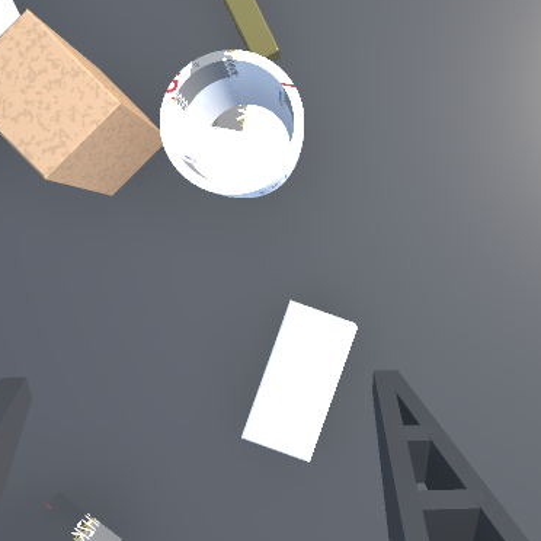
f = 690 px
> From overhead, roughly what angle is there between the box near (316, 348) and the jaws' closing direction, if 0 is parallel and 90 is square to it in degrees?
around 69 degrees
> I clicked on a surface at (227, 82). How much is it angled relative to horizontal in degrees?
around 87 degrees
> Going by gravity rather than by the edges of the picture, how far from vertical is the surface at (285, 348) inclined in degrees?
around 90 degrees
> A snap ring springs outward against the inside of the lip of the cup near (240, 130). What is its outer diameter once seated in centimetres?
around 4.4 centimetres
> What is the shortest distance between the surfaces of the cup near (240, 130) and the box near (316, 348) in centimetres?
around 4.8 centimetres
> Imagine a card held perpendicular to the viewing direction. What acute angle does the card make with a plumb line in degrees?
around 86 degrees
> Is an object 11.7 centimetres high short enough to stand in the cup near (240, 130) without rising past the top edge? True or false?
false
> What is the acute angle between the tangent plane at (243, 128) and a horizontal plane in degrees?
around 0 degrees
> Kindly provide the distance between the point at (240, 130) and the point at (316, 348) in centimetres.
around 10.1 centimetres
